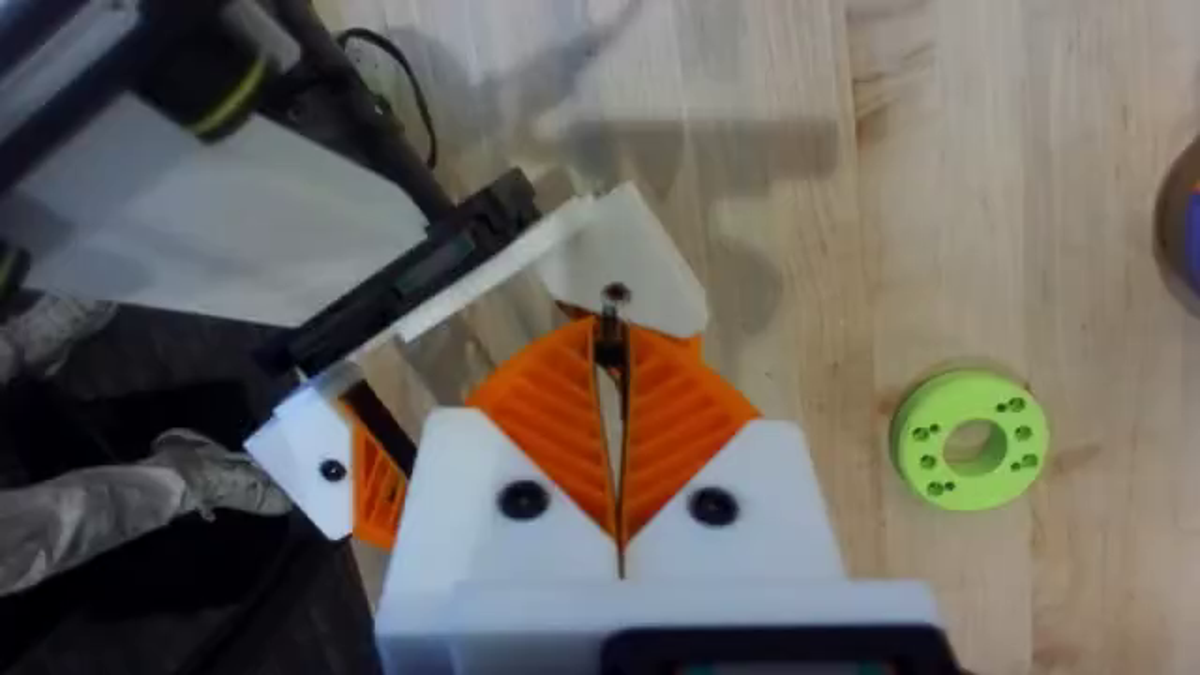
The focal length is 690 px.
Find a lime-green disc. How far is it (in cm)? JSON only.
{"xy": [968, 396], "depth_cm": 40.2}
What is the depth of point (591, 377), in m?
0.174
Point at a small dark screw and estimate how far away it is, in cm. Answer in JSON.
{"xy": [522, 499], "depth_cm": 13.8}
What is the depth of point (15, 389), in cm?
130.4
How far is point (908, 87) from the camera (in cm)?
37.8
